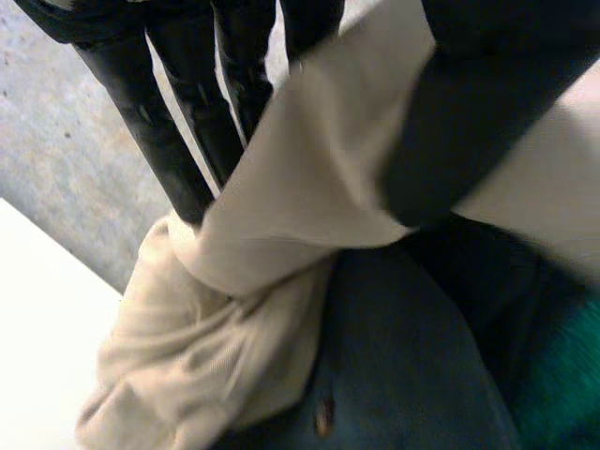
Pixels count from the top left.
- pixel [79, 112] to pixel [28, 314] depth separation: 6.8 centimeters
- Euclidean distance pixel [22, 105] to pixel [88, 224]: 18.0 centimeters
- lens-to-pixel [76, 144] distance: 50.5 centimeters
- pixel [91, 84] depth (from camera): 49.8 centimeters
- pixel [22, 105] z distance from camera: 49.4 centimeters
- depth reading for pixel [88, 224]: 51.7 centimeters
